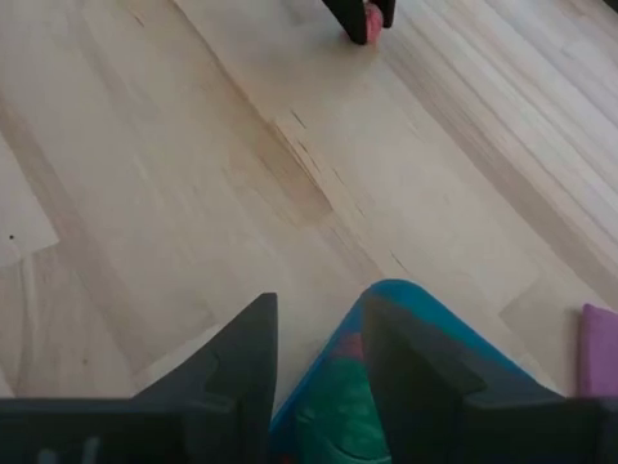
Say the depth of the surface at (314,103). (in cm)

about 28.5 centimetres

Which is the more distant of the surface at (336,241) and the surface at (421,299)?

the surface at (336,241)

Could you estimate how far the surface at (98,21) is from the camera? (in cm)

about 27.0 centimetres

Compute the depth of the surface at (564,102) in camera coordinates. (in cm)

about 34.9 centimetres

